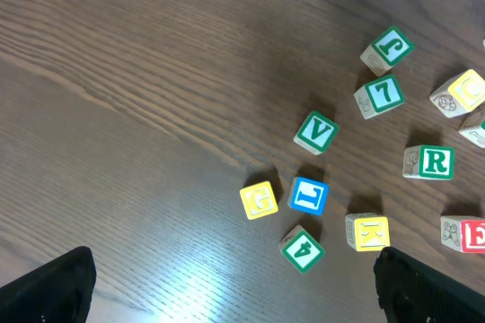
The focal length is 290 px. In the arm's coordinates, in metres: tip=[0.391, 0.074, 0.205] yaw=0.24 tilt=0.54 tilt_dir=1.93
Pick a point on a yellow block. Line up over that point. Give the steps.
Yellow block: pixel (257, 194)
Spot straight below the gripper: (244, 212)
Error right in the image ≈ 0.012 m
Error up in the image ≈ 0.017 m
Image right, in the arm's axes = (cos(yaw), sin(yaw)) = (cos(0.24), sin(0.24)) = (0.971, 0.238)
Image up, in the arm's axes = (-sin(yaw), cos(yaw)) = (-0.238, 0.971)
Move = error right · image right + error up · image up = 0.012 · (0.971, 0.238) + 0.017 · (-0.238, 0.971) = (0.008, 0.019) m
Target = tip + move = (0.391, 0.074) + (0.008, 0.019) = (0.399, 0.093) m
Length of the move = √(0.008² + 0.019²) = 0.021 m
Lined up to begin with (within 0.02 m)? 0.021 ≥ 0.02, so no
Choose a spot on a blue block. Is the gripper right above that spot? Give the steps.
Blue block: pixel (308, 194)
Spot straight below the gripper: (244, 212)
Error right in the image ≈ 0.060 m
Error up in the image ≈ 0.017 m
Image right, in the arm's axes = (cos(yaw), sin(yaw)) = (cos(0.24), sin(0.24)) = (0.971, 0.238)
Image up, in the arm's axes = (-sin(yaw), cos(yaw)) = (-0.238, 0.971)
Move = error right · image right + error up · image up = 0.060 · (0.971, 0.238) + 0.017 · (-0.238, 0.971) = (0.054, 0.031) m
Target = tip + move = (0.391, 0.074) + (0.054, 0.031) = (0.445, 0.105) m
Length of the move = √(0.054² + 0.031²) = 0.062 m
Lined up (within 0.02 m)? 0.062 ≥ 0.02, so no
